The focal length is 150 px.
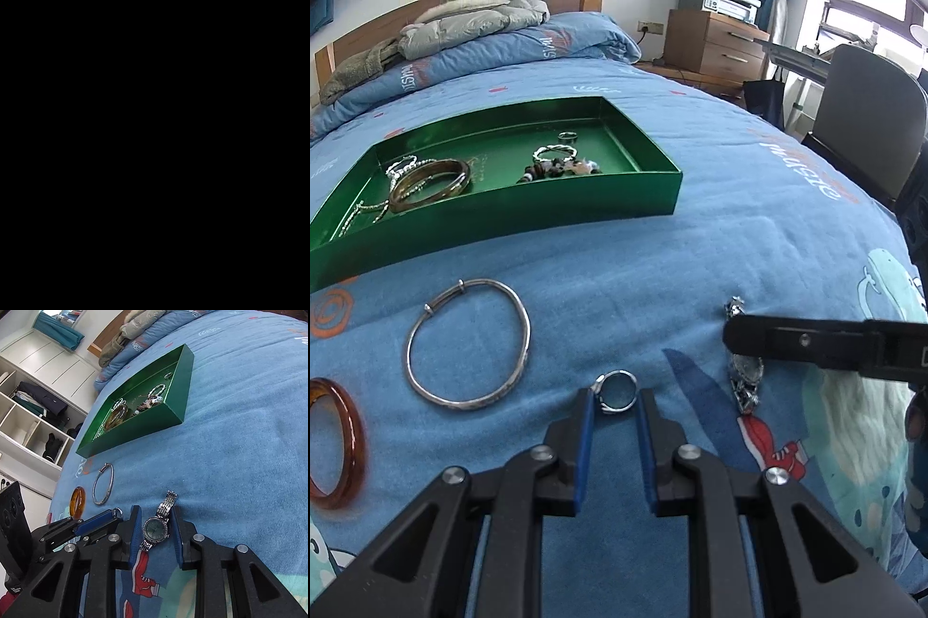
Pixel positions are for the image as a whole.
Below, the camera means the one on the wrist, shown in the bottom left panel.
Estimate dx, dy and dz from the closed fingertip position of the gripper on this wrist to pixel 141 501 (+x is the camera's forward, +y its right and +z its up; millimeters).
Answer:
(19, -16, 5)

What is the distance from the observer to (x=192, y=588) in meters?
0.073

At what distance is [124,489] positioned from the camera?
17.5 cm

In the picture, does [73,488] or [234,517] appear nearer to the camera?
[234,517]

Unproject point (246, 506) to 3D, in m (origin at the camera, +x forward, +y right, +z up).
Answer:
(0.078, 0.060, -0.027)

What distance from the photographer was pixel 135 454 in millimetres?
193

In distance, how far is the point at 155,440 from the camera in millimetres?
177

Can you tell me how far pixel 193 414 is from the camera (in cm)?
15.2

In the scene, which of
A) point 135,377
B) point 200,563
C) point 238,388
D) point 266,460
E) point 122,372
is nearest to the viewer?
point 200,563

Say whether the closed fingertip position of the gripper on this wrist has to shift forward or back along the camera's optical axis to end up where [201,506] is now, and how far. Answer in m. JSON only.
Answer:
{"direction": "back", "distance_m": 0.026}

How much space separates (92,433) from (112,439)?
183mm

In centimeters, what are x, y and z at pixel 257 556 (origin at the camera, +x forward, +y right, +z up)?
(5.7, 6.2, -5.4)

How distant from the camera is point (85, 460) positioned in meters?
0.361

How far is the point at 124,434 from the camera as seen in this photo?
0.211 meters

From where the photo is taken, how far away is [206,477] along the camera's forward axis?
4.32 inches

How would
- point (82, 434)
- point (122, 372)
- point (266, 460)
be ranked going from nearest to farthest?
1. point (266, 460)
2. point (82, 434)
3. point (122, 372)

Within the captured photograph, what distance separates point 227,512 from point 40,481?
188.9 centimetres

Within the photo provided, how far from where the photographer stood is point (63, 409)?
1.308 m

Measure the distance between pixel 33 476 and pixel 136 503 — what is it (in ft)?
5.932

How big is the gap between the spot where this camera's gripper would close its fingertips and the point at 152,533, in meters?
0.021

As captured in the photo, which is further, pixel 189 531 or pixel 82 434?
pixel 82 434

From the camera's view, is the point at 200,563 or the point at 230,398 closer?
the point at 200,563

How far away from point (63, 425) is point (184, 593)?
1712mm

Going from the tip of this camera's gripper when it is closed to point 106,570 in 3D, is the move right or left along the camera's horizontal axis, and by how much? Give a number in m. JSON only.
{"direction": "left", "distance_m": 0.024}

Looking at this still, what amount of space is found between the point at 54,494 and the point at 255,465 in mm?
833

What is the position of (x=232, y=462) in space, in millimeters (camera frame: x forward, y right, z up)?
(99, 59, 2)

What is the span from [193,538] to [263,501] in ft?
0.168
